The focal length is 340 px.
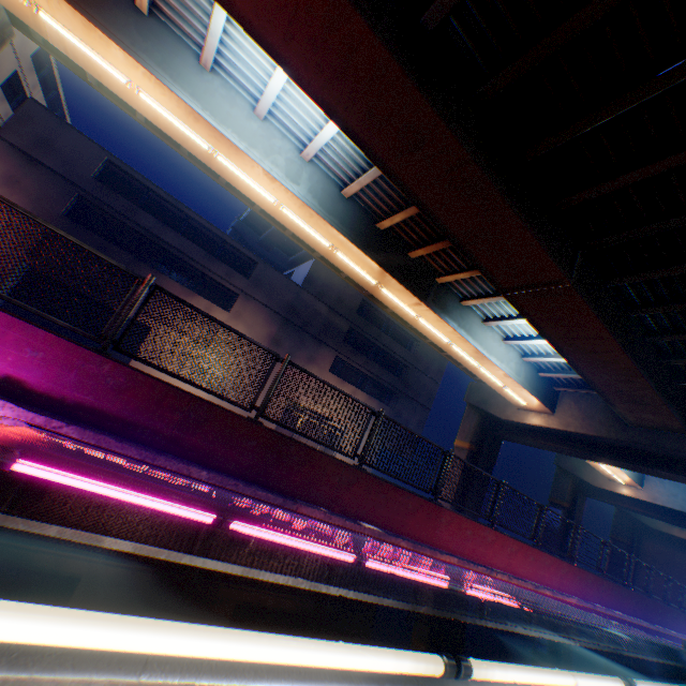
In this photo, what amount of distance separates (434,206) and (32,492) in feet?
31.1

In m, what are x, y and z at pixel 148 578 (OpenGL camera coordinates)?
(-0.71, -0.86, -1.25)

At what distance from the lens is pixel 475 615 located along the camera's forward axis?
2.01 m

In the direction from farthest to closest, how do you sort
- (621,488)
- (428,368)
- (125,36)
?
(428,368), (621,488), (125,36)

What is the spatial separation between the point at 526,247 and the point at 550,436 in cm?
1552

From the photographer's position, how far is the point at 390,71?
253 inches

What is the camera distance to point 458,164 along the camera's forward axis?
7586mm

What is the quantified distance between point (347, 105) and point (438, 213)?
345 centimetres

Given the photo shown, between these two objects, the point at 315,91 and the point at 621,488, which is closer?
the point at 315,91

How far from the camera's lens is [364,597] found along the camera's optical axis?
1.58 metres

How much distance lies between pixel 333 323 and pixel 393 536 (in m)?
24.3

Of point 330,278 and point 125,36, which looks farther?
point 330,278

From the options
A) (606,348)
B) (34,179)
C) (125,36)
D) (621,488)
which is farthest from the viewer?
(621,488)

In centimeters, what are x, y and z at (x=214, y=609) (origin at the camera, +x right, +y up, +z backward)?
(-51, -106, -137)

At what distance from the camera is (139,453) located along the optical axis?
449cm

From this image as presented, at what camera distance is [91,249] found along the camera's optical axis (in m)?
4.92

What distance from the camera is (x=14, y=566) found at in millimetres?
1062

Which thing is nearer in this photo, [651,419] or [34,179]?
[651,419]

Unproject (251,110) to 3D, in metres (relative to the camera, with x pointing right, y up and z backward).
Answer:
(-2.77, 7.01, -10.36)

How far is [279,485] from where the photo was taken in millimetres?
5723

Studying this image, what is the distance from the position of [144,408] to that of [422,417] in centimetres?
3372

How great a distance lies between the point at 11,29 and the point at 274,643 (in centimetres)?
1915

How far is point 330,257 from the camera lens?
1381cm
